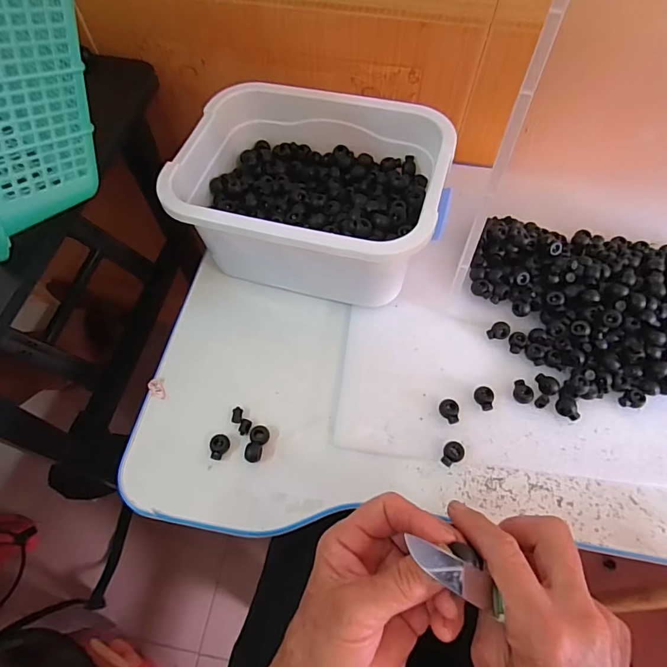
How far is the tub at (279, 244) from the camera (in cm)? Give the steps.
Edge pixels: (162, 167), (435, 229)
True size ~ 28.9 cm
Apparent size = sqrt((435 - 162)**2 + (229 - 167)**2) = 280 px
Focal length ~ 440 px
Distance = focal length * true size / apparent size = 440 * 28.9 / 280 = 45.4 cm
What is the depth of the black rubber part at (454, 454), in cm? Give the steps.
Edge pixels: (449, 441), (449, 467)
True size ~ 2.3 cm
Apparent size = 467 - 441 = 26 px
Distance = focal length * true size / apparent size = 440 * 2.3 / 26 = 38.9 cm
